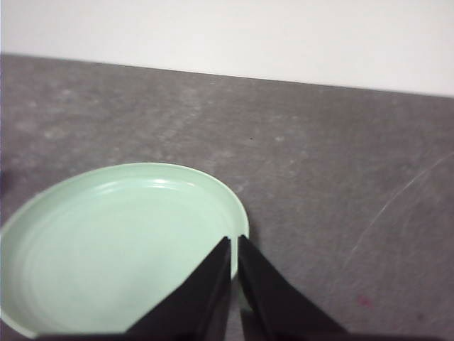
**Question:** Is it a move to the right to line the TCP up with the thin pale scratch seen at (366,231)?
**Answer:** yes

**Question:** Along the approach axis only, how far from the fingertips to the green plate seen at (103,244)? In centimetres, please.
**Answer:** Approx. 13.5 cm.

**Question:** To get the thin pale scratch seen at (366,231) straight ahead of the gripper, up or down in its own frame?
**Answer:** Down.

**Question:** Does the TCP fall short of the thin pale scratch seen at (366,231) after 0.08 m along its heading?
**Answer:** yes

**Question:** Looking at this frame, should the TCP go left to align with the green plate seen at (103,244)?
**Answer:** yes

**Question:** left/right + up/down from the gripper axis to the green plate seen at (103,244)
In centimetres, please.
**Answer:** Left by 11.4 cm / down by 9.1 cm.

